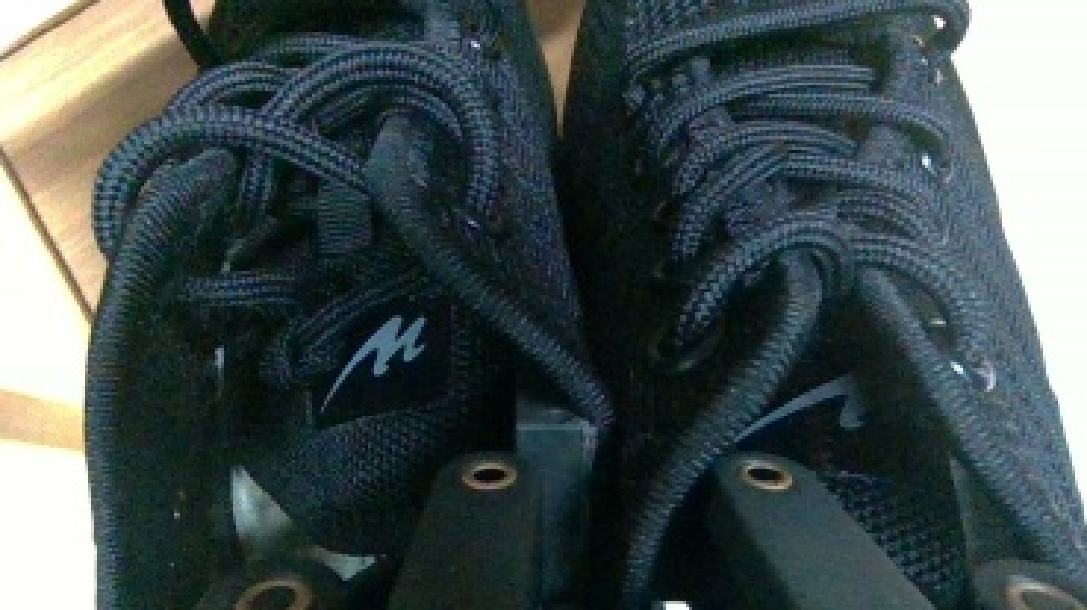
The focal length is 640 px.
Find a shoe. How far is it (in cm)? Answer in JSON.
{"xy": [337, 302], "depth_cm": 9.3}
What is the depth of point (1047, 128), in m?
0.205
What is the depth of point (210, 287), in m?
0.090
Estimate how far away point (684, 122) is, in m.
0.103
